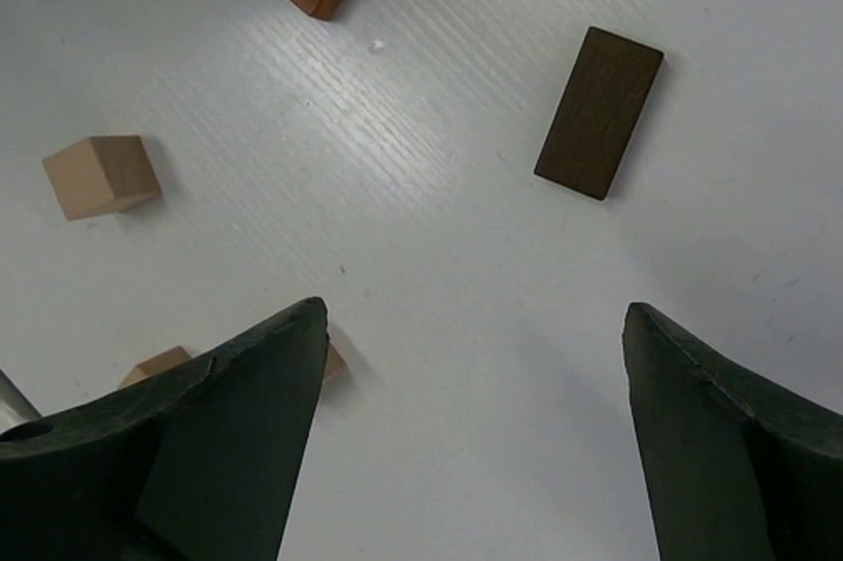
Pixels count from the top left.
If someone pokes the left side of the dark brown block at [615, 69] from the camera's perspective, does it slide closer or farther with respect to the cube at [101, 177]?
Farther
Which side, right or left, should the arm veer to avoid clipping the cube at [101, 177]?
Right
